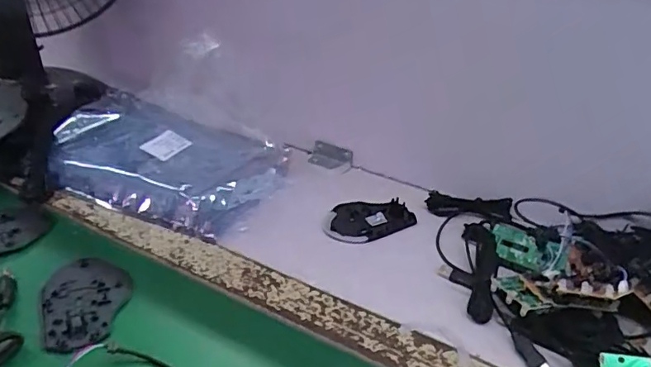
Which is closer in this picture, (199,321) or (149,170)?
(199,321)

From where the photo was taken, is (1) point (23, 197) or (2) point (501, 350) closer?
(2) point (501, 350)

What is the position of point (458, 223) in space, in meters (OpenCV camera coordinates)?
(0.156, 0.047, 0.604)

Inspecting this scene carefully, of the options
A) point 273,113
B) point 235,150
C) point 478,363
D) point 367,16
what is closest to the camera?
point 478,363

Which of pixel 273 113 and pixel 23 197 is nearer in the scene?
pixel 23 197

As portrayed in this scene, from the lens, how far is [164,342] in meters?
0.43

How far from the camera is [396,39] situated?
2.064 feet

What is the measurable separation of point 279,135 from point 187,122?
6.78 inches

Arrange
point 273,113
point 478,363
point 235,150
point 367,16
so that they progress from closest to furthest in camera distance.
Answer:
1. point 478,363
2. point 367,16
3. point 235,150
4. point 273,113

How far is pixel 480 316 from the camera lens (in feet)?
1.54

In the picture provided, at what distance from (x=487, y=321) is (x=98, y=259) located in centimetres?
38.2

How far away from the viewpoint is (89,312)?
45.6 cm

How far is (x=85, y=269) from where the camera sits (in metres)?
0.50

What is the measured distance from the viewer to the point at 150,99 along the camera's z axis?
0.77 m

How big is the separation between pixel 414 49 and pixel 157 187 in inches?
14.13

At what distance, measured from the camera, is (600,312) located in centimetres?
47.6

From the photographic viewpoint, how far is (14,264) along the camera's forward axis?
505 millimetres

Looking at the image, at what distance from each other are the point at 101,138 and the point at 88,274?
250 mm

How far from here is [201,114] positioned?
740mm

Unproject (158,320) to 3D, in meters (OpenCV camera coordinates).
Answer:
(-0.145, 0.118, 0.447)

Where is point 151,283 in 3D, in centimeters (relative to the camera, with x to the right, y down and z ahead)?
(-16.3, 9.4, 48.5)

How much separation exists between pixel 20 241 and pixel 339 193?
13.96 inches

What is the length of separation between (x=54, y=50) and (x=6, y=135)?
0.31 m
